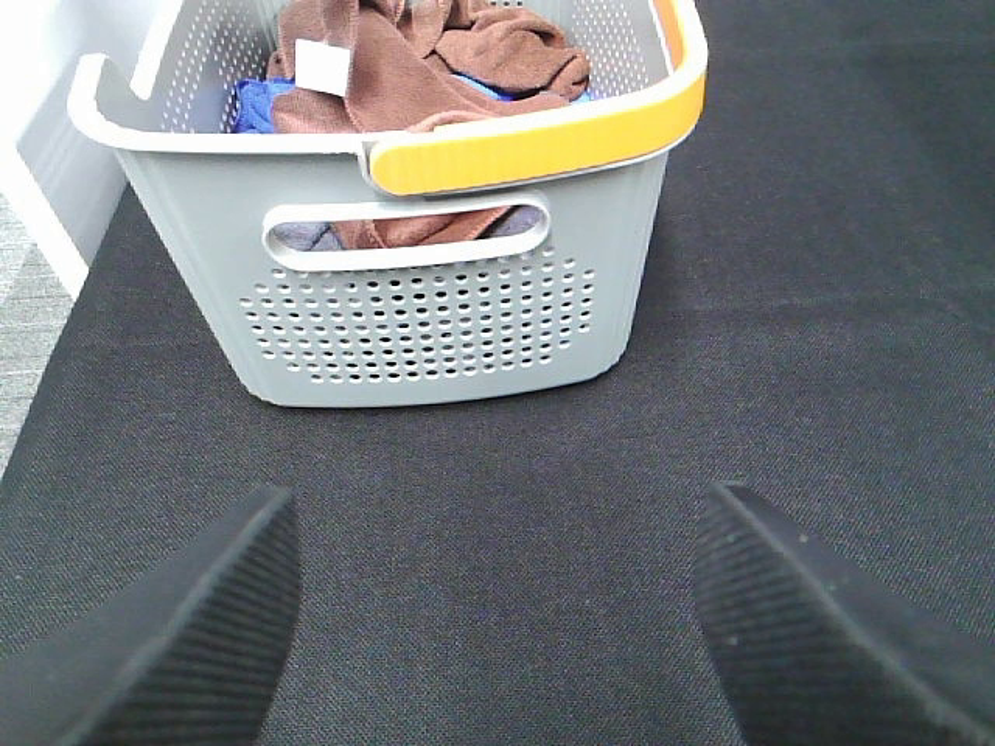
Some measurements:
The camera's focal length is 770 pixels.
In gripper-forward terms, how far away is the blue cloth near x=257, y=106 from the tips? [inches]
16.6 in
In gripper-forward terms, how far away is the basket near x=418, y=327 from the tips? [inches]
10.1 in
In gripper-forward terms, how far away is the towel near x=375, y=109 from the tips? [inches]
15.4 in
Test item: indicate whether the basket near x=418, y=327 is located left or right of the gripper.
left
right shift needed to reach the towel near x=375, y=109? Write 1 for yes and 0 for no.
0
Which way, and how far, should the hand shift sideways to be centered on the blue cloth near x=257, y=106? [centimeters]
left by 14.8 cm
